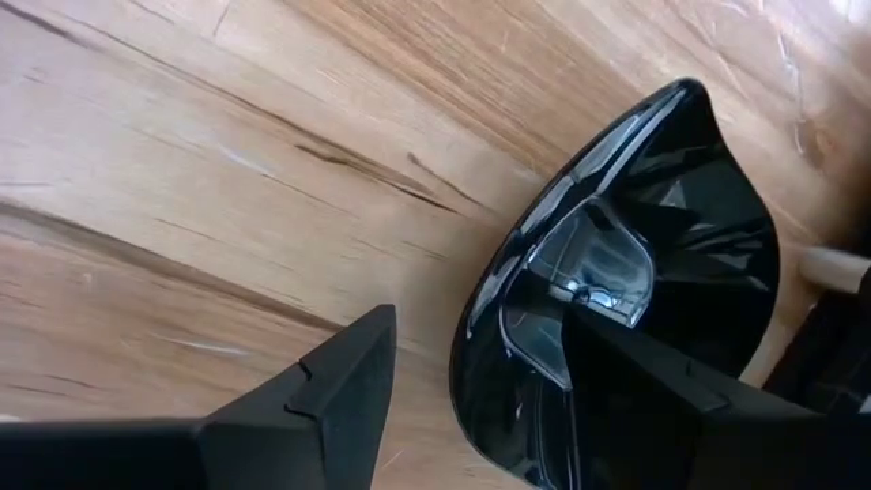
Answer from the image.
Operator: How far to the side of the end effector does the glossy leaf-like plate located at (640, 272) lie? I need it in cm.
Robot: 3.8 to the right
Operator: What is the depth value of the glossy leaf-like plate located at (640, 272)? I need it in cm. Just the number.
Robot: 10.9
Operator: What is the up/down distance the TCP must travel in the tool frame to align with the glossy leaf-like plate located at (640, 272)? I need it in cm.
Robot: 1.1 up
